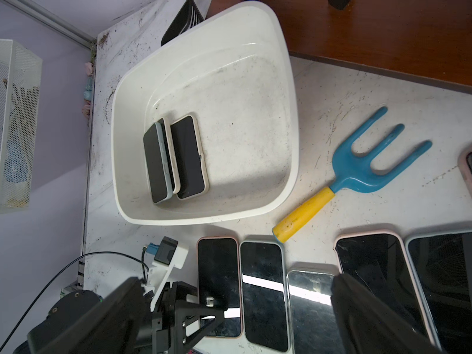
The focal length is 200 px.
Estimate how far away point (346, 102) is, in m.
0.281
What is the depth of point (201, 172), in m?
0.376
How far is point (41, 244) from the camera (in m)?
0.551
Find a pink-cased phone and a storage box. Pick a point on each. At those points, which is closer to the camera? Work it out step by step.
Pink-cased phone: pixel (218, 263), depth ≈ 35.4 cm
Storage box: pixel (290, 101), depth ≈ 23.7 cm
Compare the depths: 23.7 < 35.4
Closer to the camera: storage box
